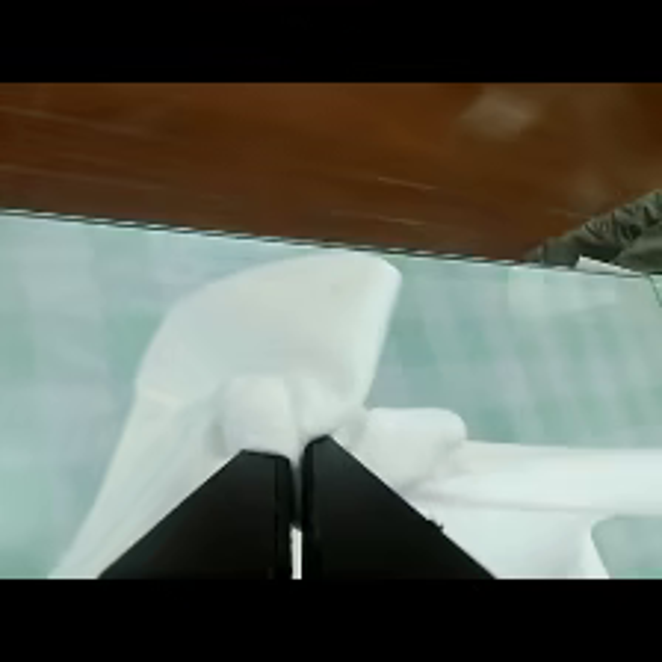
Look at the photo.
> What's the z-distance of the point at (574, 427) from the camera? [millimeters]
Looking through the camera, the point at (574, 427) is about 622 mm away.
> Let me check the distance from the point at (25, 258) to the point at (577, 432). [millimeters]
A straight line from the point at (25, 258) to the point at (577, 432) would be 477 mm long.
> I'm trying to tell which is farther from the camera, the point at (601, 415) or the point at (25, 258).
Of the point at (601, 415) and the point at (25, 258), the one with the larger depth is the point at (601, 415).
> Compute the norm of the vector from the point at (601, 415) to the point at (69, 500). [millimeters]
Measured point to point, the point at (601, 415) and the point at (69, 500) are 495 mm apart.
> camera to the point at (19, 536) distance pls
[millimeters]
The distance from the camera to the point at (19, 536) is 324 mm.
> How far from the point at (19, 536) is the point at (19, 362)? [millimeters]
The Euclidean distance from the point at (19, 362) to the point at (19, 536) measures 85 mm.
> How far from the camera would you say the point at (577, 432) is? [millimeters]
The z-distance from the camera to the point at (577, 432) is 622 mm.
